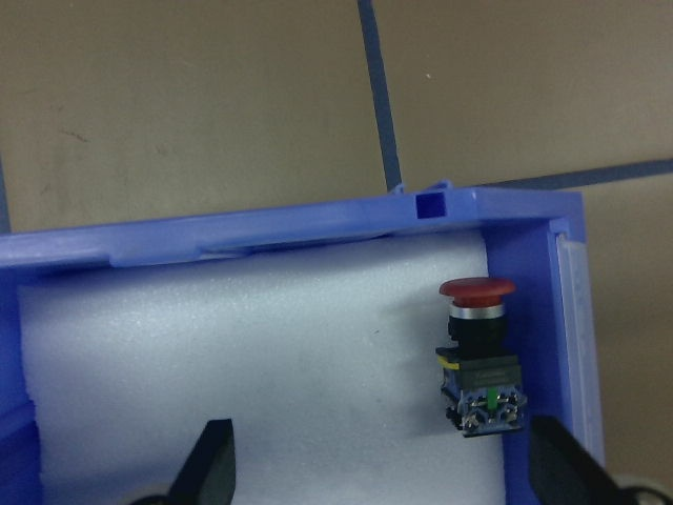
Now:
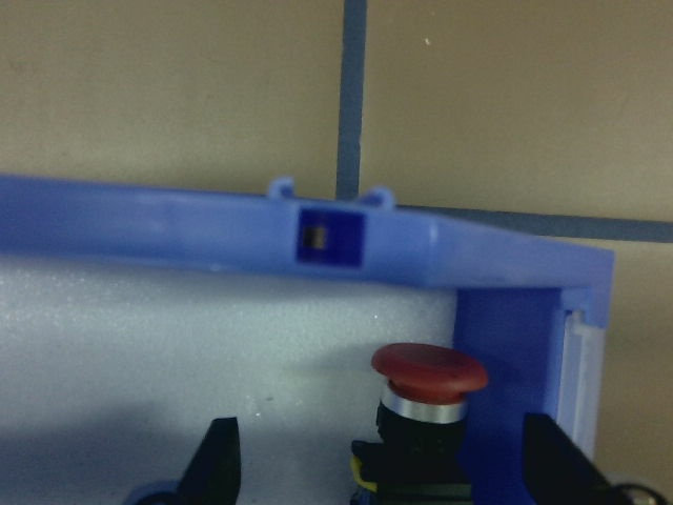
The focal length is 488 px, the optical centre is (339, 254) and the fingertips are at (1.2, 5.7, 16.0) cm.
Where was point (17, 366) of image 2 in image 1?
[215, 339]
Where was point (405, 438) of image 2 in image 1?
[470, 333]
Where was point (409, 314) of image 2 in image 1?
[456, 260]
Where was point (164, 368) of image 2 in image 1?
[307, 324]
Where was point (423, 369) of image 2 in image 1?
[474, 286]
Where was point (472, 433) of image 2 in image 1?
[511, 326]
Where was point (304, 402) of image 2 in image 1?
[398, 330]
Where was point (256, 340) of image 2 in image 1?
[360, 295]
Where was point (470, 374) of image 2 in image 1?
[504, 283]
